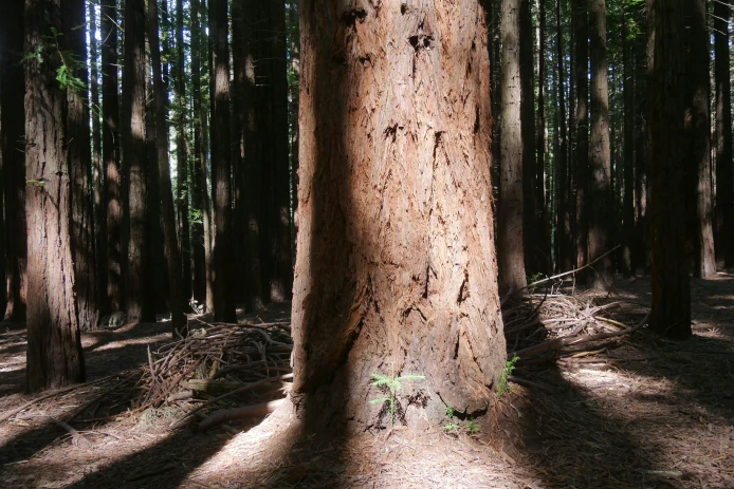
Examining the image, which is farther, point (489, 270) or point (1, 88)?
point (1, 88)

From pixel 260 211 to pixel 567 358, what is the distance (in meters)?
10.9

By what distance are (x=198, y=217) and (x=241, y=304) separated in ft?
25.7

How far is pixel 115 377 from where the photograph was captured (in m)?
5.90

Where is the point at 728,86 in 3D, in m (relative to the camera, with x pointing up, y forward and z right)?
(5.16, 17.93, 11.75)

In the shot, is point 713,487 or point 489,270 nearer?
point 713,487

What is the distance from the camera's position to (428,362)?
3.27 m

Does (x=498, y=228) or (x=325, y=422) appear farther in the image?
(x=498, y=228)

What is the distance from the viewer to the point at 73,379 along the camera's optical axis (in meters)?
6.42

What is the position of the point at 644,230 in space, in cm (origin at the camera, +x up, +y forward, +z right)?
(57, 2296, 1154)

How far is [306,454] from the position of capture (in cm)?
319

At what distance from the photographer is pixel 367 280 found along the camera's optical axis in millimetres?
3318

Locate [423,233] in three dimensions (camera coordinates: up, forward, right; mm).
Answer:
(62, 3281, 334)

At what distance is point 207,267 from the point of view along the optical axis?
1747cm

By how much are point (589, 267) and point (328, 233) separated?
10007mm

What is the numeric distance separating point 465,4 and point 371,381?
2.36 metres

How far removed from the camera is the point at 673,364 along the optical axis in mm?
5351

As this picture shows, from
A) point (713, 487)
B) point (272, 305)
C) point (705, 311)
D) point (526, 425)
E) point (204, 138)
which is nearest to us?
point (713, 487)

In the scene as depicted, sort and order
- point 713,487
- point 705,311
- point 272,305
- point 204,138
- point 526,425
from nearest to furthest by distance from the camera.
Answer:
point 713,487 → point 526,425 → point 705,311 → point 272,305 → point 204,138

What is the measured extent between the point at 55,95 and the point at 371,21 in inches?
191

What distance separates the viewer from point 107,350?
9629 millimetres

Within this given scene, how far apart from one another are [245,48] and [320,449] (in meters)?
10.7

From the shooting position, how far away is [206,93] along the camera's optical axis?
92.6ft
